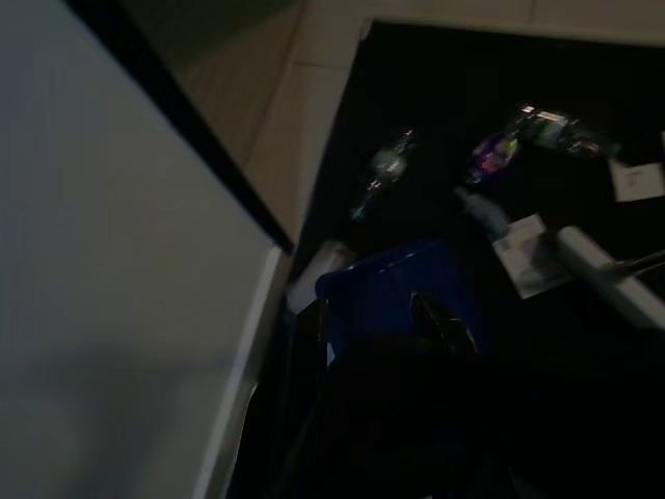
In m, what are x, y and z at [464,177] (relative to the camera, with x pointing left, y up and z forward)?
(-0.226, 0.126, 0.716)

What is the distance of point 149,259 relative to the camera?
0.367 m

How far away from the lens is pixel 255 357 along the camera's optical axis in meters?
0.653

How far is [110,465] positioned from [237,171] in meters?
0.309

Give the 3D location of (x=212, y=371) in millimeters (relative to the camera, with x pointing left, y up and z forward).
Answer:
(154, -155, 548)

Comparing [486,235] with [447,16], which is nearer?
[486,235]

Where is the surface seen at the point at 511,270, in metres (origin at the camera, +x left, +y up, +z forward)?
(-0.287, -0.031, 0.673)

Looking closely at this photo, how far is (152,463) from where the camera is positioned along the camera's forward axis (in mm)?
453

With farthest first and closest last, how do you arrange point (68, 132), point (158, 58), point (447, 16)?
point (447, 16), point (158, 58), point (68, 132)

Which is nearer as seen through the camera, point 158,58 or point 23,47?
point 23,47

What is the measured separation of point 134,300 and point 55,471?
0.135m

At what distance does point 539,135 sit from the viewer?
2.278ft

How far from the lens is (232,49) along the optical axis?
2.999 feet

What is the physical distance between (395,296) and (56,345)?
0.468 m

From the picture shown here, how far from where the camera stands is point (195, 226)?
42.8 centimetres

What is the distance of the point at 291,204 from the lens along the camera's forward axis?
0.775 metres

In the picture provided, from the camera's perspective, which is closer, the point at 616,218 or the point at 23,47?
the point at 23,47

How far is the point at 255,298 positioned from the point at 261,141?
35.0cm

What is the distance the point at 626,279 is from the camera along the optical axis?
55.9 cm

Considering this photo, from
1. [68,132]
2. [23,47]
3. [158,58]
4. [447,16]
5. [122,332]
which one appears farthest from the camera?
[447,16]

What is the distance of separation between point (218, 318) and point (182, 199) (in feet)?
0.620

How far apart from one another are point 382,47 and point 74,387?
794mm

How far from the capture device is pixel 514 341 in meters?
0.645
